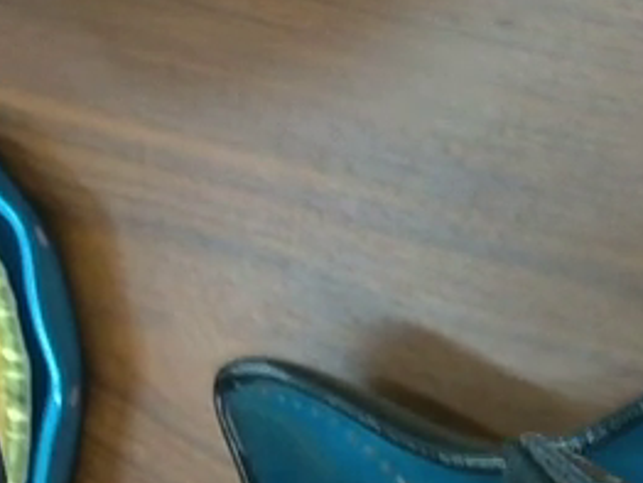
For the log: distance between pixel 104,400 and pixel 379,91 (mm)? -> approximately 139 millimeters
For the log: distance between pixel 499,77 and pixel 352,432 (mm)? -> approximately 97 millimeters
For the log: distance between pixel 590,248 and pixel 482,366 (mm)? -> approximately 41 millimeters
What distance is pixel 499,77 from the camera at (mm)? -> approximately 252 millimeters
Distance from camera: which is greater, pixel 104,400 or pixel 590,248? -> pixel 104,400
